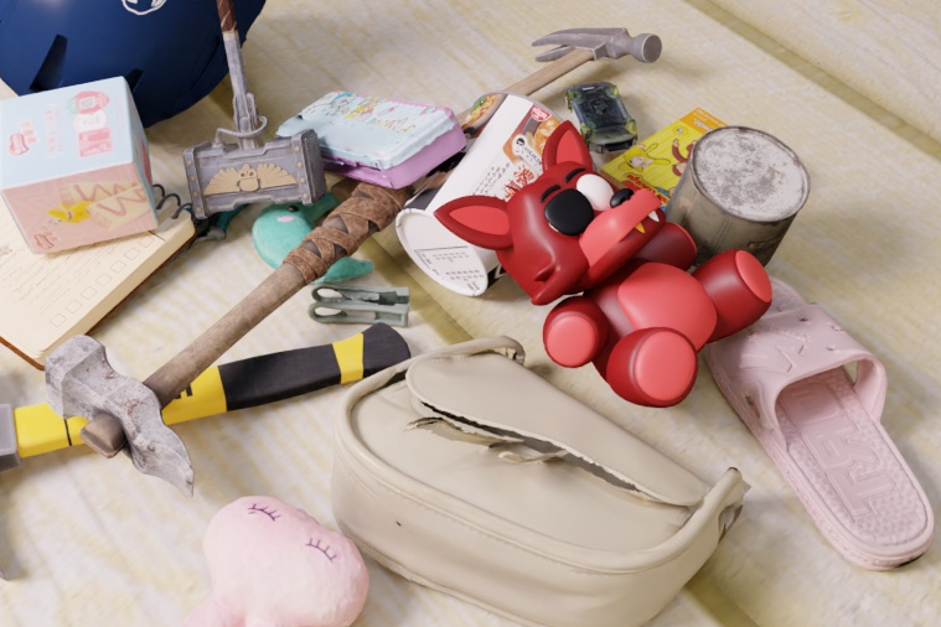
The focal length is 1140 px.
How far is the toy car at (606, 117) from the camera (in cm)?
100.7
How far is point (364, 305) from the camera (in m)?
0.835
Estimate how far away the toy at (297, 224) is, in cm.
89.3
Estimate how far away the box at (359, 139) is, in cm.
90.3
